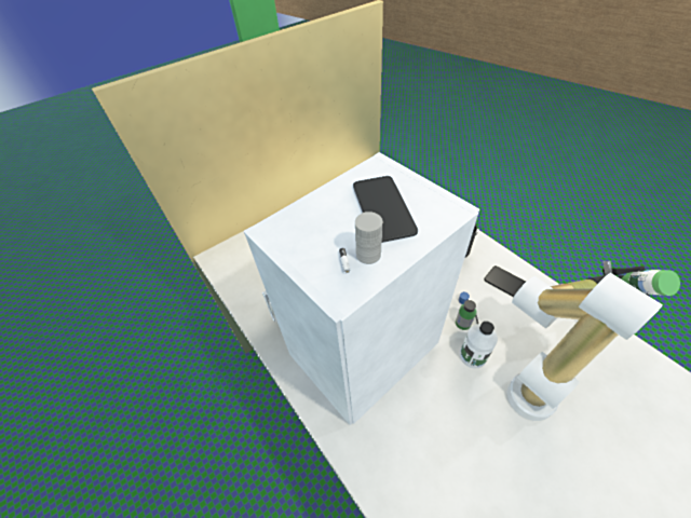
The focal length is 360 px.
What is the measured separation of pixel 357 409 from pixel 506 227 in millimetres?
1790

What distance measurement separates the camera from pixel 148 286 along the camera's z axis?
206.9cm

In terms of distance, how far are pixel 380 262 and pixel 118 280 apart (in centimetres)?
207.3

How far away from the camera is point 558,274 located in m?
1.977

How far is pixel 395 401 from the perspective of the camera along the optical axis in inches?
34.84

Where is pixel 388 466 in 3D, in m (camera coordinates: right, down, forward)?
(0.093, 0.454, 0.796)

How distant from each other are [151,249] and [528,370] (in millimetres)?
2190

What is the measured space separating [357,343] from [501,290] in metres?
0.660

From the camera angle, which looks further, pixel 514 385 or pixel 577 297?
pixel 514 385

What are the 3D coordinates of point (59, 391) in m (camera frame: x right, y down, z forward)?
(-1.328, 0.615, 1.695)

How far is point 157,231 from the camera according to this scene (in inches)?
92.85

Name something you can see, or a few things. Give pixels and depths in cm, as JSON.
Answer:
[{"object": "bottle", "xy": [653, 282], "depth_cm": 80.5}, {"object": "phone", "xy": [387, 205], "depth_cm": 63.1}, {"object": "cylinder", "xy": [368, 237], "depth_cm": 51.4}]

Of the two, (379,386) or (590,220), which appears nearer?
(379,386)

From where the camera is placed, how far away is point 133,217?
245.9 cm

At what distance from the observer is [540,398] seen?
79.7 centimetres

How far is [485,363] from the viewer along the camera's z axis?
920mm

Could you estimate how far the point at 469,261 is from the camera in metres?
1.154

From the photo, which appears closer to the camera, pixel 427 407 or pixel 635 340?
pixel 427 407
